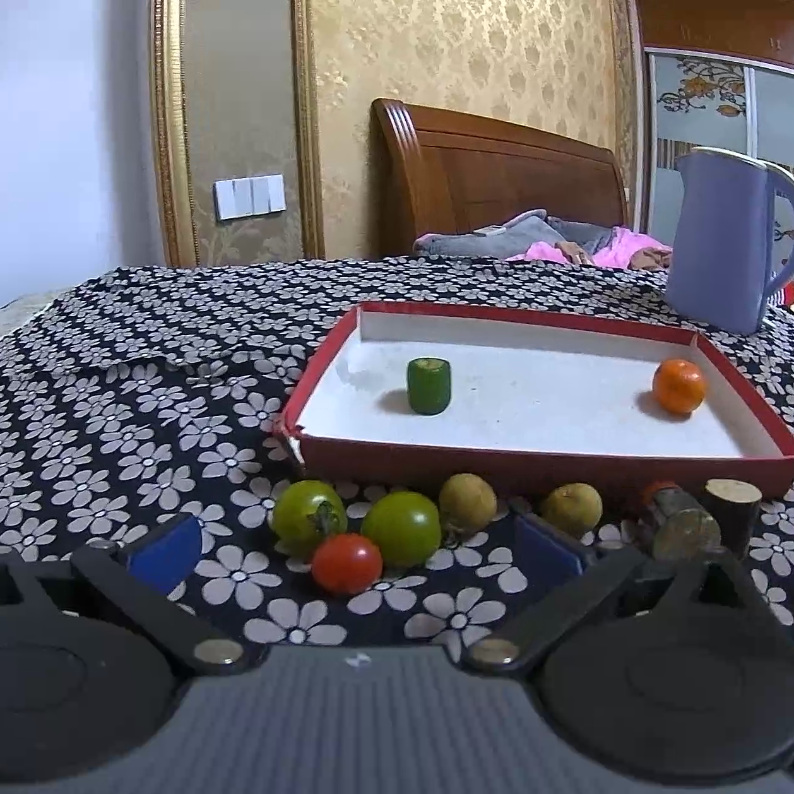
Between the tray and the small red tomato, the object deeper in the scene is the tray.
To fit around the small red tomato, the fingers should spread twenty-eight millimetres.
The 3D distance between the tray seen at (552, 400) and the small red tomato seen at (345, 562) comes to two hundred five millimetres.
